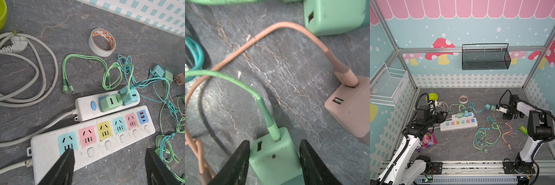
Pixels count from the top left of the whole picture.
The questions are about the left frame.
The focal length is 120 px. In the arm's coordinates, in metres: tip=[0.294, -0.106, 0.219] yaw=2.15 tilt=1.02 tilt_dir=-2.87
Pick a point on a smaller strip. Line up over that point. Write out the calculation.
Smaller strip: at (84, 109)
Where the gripper would land: (64, 154)
Offset right in the image ≈ 0.026 m
Offset up in the image ≈ 0.084 m
Image right, in the arm's axes = (cos(yaw), sin(yaw)) = (cos(2.15), sin(2.15)) = (-0.547, 0.837)
Image up, in the arm's axes = (-sin(yaw), cos(yaw)) = (-0.837, -0.547)
Move = offset right · image right + offset up · image up = 0.026 · (-0.547, 0.837) + 0.084 · (-0.837, -0.547) = (-0.085, -0.024) m
New position = tip + move = (0.294, -0.106) + (-0.085, -0.024) = (0.209, -0.130) m
Distance to move = √((-0.085)² + (-0.024)²) = 0.088 m
Lined up already (within 0.02 m)? 0.088 ≥ 0.02, so no
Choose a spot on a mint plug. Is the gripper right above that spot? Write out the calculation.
Mint plug: at (110, 103)
Where the gripper would land: (64, 154)
Offset right in the image ≈ 0.070 m
Offset up in the image ≈ 0.092 m
Image right, in the arm's axes = (cos(yaw), sin(yaw)) = (cos(2.15), sin(2.15)) = (-0.547, 0.837)
Image up, in the arm's axes = (-sin(yaw), cos(yaw)) = (-0.837, -0.547)
Move = offset right · image right + offset up · image up = 0.070 · (-0.547, 0.837) + 0.092 · (-0.837, -0.547) = (-0.115, 0.008) m
New position = tip + move = (0.294, -0.106) + (-0.115, 0.008) = (0.179, -0.098) m
Distance to move = √((-0.115)² + 0.008²) = 0.115 m
Lined up (within 0.02 m)? 0.115 ≥ 0.02, so no
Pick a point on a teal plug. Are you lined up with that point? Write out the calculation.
Teal plug: at (132, 97)
Where the gripper would land: (64, 154)
Offset right in the image ≈ 0.127 m
Offset up in the image ≈ 0.114 m
Image right, in the arm's axes = (cos(yaw), sin(yaw)) = (cos(2.15), sin(2.15)) = (-0.547, 0.837)
Image up, in the arm's axes = (-sin(yaw), cos(yaw)) = (-0.837, -0.547)
Move = offset right · image right + offset up · image up = 0.127 · (-0.547, 0.837) + 0.114 · (-0.837, -0.547) = (-0.165, 0.044) m
New position = tip + move = (0.294, -0.106) + (-0.165, 0.044) = (0.129, -0.062) m
Distance to move = √((-0.165)² + 0.044²) = 0.171 m
Lined up (within 0.02 m)? 0.171 ≥ 0.02, so no
